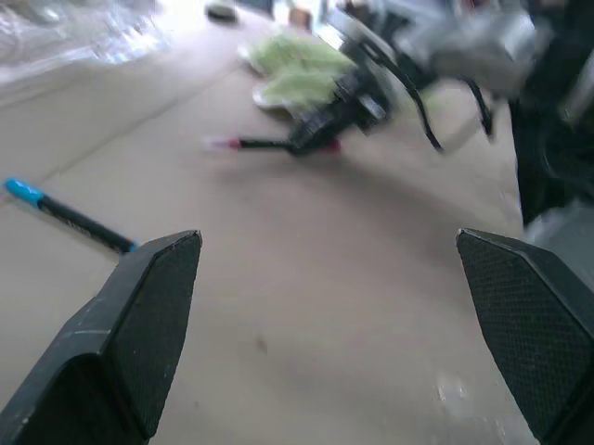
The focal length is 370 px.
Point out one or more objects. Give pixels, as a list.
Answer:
- green cloth (297, 65)

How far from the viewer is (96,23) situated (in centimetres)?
39.7

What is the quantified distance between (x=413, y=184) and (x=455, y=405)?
206 millimetres

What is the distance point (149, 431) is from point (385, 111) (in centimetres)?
31.5

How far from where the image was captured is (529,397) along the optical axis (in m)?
0.068

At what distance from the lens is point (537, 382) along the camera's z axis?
67mm

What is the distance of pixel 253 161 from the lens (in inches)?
12.74

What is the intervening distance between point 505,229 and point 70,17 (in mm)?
478

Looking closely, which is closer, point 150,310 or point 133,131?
point 150,310

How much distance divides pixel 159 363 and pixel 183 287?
19 millimetres

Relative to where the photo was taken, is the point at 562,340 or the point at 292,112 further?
the point at 292,112

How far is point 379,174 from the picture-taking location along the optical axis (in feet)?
1.165

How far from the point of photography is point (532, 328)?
6.9 cm

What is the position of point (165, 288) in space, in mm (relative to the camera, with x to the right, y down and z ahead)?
(-28, 14, 76)

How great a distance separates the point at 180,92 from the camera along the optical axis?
1.239ft

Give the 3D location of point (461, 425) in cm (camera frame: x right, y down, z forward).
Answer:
(9.2, 11.4, 20.2)

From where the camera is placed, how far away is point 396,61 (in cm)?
31.5

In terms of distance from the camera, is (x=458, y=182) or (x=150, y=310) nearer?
(x=150, y=310)
